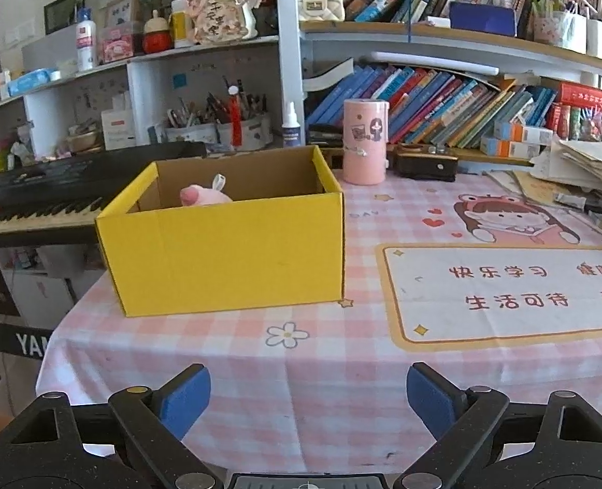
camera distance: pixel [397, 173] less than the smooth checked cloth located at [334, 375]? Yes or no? no
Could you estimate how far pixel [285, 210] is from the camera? Approximately 338 millimeters.
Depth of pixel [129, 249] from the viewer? Around 340 millimeters.
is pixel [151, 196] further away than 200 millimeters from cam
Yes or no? yes
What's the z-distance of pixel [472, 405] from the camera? Roughly 85 millimeters from the viewpoint.
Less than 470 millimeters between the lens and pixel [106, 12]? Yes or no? no
